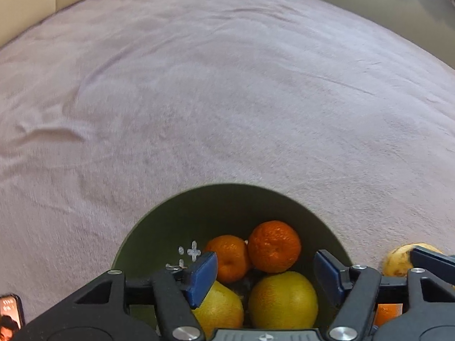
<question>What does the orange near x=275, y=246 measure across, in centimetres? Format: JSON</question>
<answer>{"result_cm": 5}</answer>
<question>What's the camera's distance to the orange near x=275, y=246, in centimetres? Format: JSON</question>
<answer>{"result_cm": 22}</answer>
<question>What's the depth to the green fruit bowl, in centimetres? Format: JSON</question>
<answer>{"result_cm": 22}</answer>
